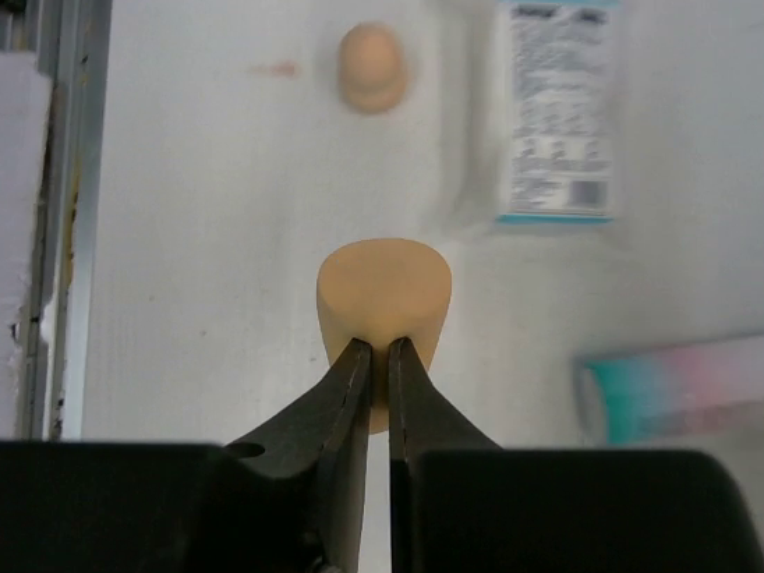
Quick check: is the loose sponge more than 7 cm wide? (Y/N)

N

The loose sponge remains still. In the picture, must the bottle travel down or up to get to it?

up

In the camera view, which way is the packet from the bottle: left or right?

left

